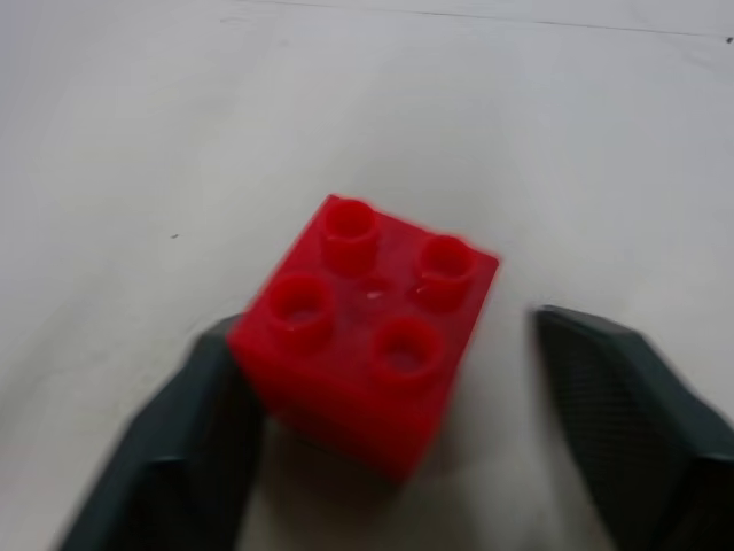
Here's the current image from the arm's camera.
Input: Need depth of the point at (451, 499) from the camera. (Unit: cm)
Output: 8.3 cm.
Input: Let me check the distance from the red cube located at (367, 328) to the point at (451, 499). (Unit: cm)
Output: 3.8 cm.
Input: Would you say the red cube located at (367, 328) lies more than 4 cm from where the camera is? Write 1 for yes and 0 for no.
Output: 1
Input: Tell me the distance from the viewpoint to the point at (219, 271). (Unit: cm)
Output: 11.0 cm.
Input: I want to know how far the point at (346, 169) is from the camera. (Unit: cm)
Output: 13.0 cm.
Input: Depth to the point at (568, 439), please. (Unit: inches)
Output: 3.4 in.
